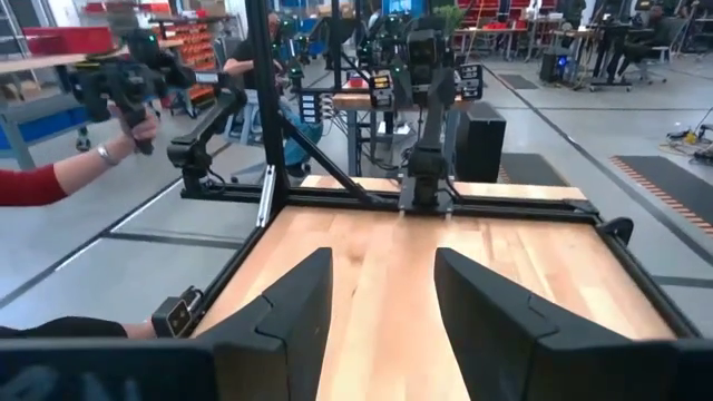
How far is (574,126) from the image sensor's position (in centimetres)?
384.9

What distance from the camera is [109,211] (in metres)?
2.657

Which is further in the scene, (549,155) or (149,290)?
(549,155)

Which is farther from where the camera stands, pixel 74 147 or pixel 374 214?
pixel 74 147

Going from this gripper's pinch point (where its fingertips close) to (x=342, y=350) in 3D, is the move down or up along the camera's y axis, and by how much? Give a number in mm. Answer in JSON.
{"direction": "down", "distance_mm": 202}

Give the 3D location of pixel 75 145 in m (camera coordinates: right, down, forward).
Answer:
(-2.867, -0.534, 3.656)

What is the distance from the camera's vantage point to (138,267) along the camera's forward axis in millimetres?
2047

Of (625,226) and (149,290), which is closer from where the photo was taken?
(625,226)

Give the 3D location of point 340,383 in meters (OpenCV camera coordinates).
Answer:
(-0.021, 0.245, 0.475)

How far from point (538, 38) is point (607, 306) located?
20.792 feet

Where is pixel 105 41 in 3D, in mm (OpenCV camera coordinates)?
(-2171, -1348, 3098)

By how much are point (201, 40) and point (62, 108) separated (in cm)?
203.0

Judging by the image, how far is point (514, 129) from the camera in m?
3.795

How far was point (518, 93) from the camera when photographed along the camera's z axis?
16.845 ft

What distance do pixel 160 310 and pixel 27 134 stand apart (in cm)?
320.3

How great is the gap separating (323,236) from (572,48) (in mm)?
5875

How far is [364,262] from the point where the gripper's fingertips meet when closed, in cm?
60.6

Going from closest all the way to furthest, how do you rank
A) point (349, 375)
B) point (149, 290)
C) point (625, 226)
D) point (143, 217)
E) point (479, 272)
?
1. point (479, 272)
2. point (349, 375)
3. point (625, 226)
4. point (149, 290)
5. point (143, 217)

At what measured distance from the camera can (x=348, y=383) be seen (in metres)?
0.474

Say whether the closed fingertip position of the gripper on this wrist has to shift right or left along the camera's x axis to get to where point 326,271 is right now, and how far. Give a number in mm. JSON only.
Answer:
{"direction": "left", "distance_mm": 18}

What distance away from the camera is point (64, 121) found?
9.889 feet

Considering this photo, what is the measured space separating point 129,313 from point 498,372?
6.769 feet

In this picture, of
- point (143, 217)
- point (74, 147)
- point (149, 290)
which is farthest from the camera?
point (74, 147)

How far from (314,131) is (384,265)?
1.740 meters

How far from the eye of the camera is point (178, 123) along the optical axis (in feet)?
14.622

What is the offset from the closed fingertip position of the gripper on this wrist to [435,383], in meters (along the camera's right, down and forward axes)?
(0.092, 0.224, 0.360)

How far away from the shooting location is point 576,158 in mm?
3113
